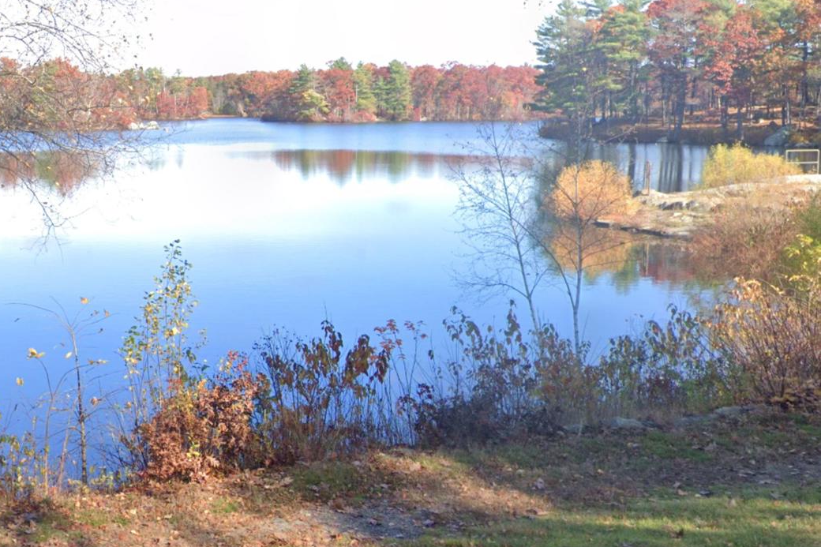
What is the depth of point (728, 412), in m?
8.734
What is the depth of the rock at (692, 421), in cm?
856.2
